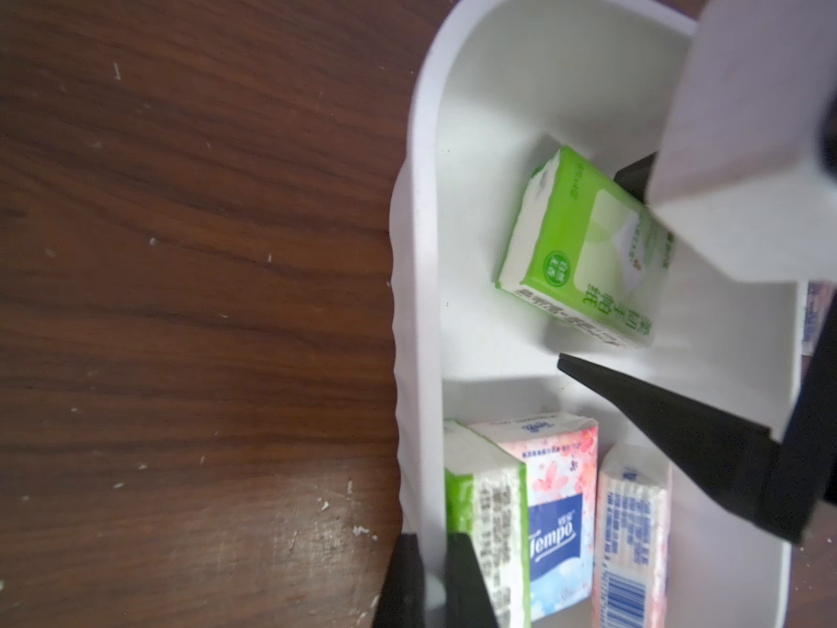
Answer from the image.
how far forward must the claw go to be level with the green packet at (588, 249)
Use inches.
2.9 inches
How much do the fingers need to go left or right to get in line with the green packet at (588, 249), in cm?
5.6 centimetres to the right
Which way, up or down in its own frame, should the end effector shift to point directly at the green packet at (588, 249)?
up
